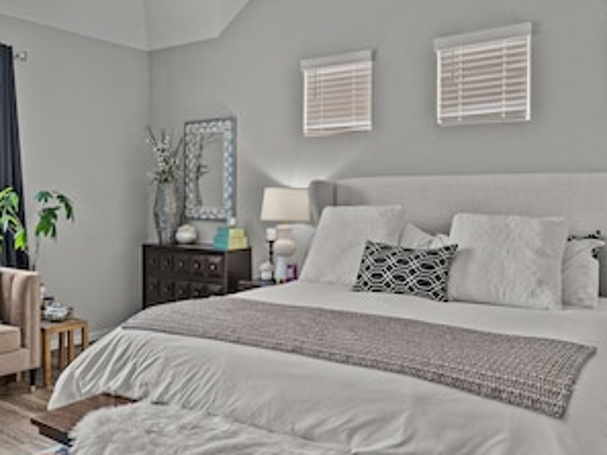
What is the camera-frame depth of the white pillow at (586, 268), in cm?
322.1
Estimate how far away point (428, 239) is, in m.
3.787
